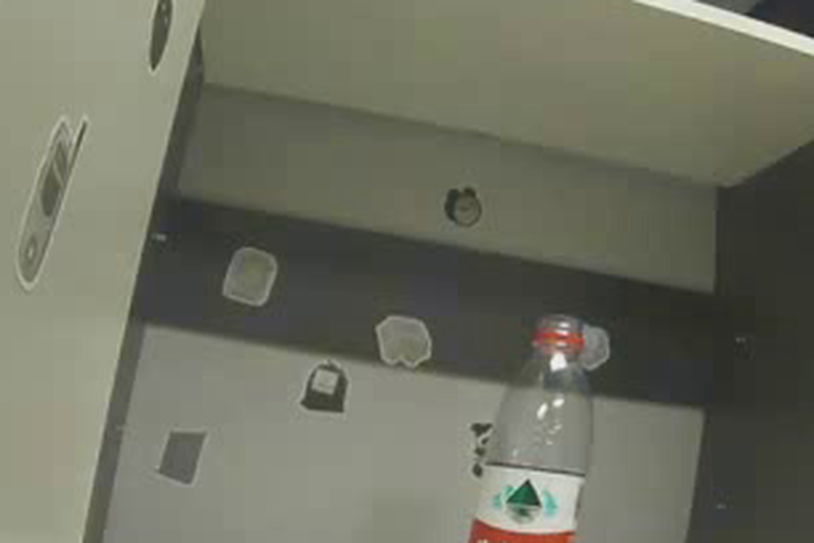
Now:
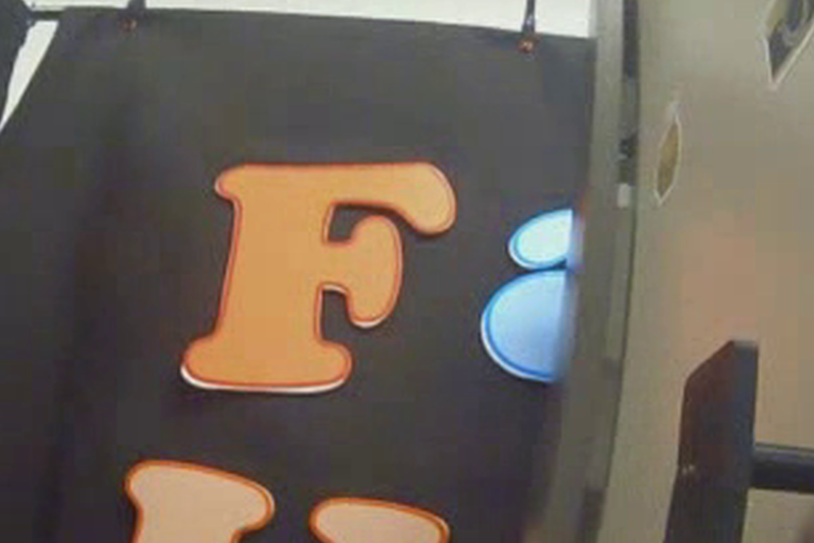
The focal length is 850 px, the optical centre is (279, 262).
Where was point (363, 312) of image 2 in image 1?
hidden
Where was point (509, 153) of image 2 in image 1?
out of view
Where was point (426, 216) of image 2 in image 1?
out of view
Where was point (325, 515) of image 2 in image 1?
out of view
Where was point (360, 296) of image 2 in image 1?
hidden
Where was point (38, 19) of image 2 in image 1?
out of view
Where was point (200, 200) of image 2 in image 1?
out of view
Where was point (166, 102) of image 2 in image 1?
out of view
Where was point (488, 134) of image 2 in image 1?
out of view
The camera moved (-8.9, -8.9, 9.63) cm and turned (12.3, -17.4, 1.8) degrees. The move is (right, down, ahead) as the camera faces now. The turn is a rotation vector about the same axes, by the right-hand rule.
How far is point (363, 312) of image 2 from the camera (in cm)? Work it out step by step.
Match in image 1: hidden, so can't triangulate
Estimated depth ≈ 89.5 cm
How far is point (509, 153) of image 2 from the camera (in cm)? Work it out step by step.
Match in image 1: out of view, so can't triangulate
Estimated depth ≈ 96.4 cm
